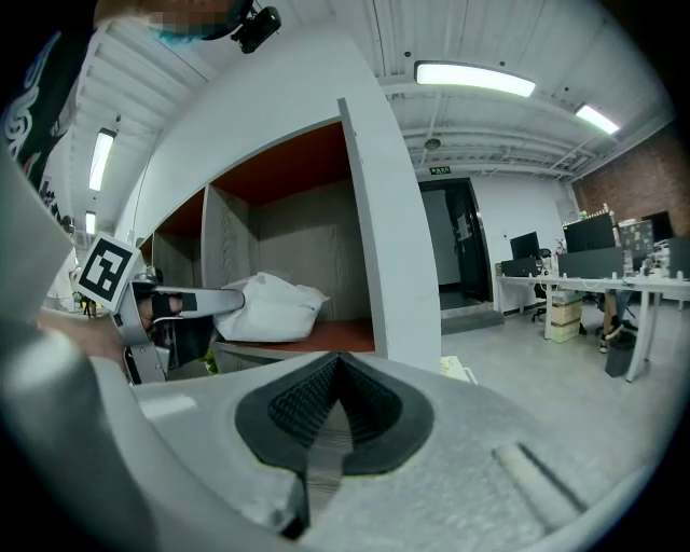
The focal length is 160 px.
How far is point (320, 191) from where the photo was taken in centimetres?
30.0

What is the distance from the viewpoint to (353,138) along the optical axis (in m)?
0.152

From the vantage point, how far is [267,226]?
328mm

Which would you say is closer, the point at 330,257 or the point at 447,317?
the point at 330,257

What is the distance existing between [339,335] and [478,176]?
3.839 m

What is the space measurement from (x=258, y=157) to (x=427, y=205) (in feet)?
12.417

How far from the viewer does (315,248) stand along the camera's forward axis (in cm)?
30.1

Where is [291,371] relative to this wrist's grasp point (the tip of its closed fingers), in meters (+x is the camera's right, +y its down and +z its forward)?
(-0.022, 0.000, -0.027)

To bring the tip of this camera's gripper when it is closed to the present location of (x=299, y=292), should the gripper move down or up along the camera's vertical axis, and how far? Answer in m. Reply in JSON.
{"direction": "up", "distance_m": 0.027}

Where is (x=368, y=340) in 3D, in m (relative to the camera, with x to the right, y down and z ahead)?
(0.026, 0.076, 0.178)

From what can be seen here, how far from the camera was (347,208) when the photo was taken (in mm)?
287

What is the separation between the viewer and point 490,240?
7.546ft

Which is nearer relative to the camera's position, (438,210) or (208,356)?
(208,356)

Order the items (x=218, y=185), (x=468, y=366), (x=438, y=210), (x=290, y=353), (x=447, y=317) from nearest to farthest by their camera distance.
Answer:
(x=290, y=353)
(x=218, y=185)
(x=468, y=366)
(x=447, y=317)
(x=438, y=210)

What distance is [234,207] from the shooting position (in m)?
0.270

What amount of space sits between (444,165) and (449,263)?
193.2 centimetres

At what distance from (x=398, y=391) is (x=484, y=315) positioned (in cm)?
336.8

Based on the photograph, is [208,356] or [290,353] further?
[208,356]

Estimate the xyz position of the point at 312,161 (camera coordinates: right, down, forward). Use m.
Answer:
(-0.052, -0.179, 0.225)

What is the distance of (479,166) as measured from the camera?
6.803ft

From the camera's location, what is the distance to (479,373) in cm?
126.1

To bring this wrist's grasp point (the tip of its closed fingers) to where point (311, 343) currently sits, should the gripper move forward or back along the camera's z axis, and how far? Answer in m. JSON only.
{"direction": "forward", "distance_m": 0.081}

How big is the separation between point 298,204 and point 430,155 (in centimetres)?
297.4

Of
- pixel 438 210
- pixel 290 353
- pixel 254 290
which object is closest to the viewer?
pixel 290 353

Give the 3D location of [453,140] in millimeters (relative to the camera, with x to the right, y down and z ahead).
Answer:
(1510, -1869, 1639)

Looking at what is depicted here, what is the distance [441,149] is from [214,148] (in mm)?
2919

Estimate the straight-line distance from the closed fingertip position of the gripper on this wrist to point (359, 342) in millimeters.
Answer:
76
